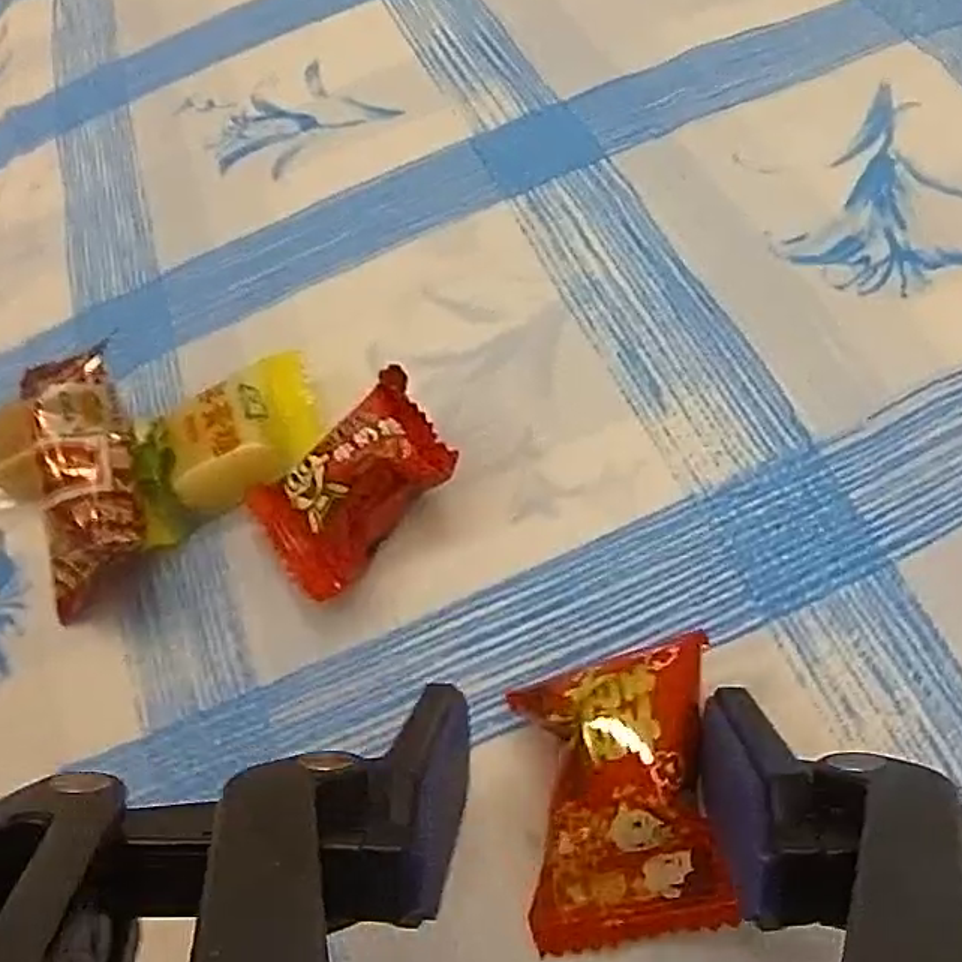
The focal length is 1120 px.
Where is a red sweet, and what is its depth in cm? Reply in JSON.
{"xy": [378, 459], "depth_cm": 19.9}
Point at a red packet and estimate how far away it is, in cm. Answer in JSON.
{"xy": [628, 859], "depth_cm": 16.0}
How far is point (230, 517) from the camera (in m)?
0.219
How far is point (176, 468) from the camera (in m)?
0.214
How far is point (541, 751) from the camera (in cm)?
18.1
